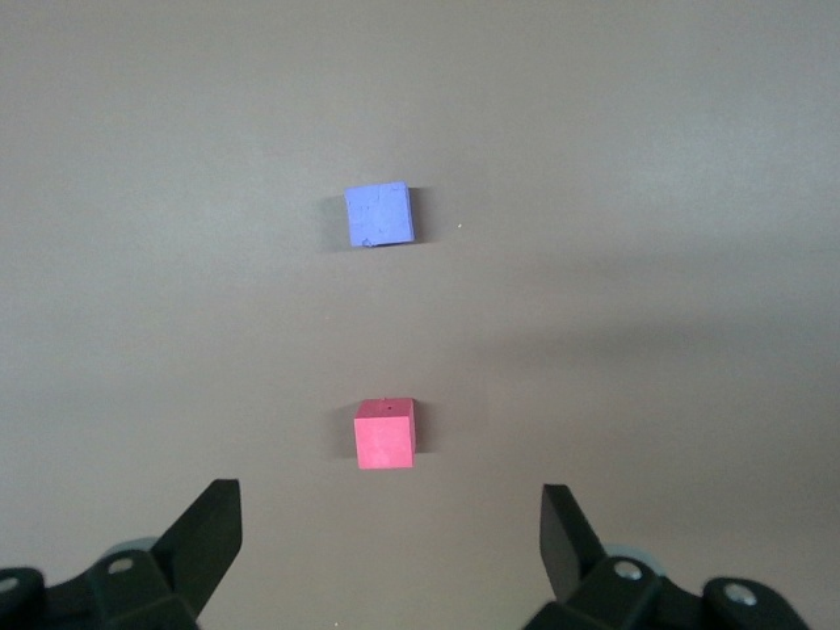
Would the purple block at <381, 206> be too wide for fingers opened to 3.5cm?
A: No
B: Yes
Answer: B: Yes
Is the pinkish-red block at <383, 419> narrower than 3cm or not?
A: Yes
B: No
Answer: B: No
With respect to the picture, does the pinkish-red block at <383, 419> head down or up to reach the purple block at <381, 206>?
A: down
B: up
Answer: B: up
